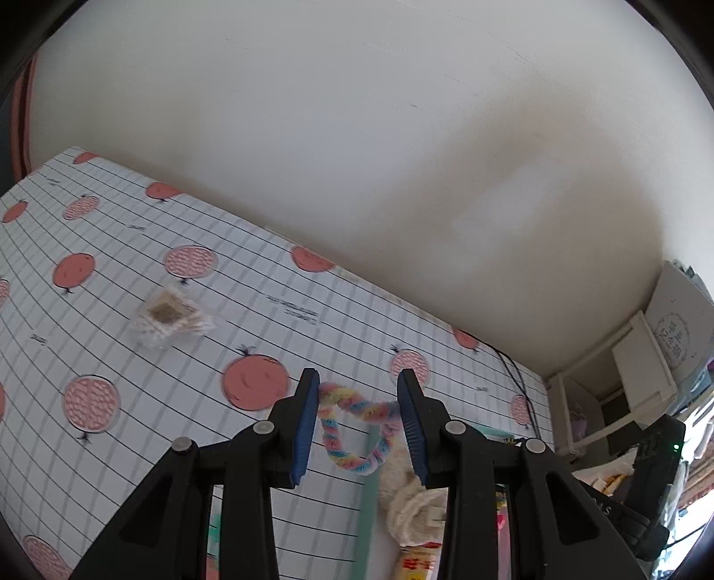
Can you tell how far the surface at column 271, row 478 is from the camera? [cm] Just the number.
6.2

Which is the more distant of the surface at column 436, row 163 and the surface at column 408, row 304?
surface at column 408, row 304

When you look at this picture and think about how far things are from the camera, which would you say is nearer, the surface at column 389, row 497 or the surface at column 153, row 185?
surface at column 389, row 497

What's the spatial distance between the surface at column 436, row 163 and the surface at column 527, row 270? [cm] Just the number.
24.5

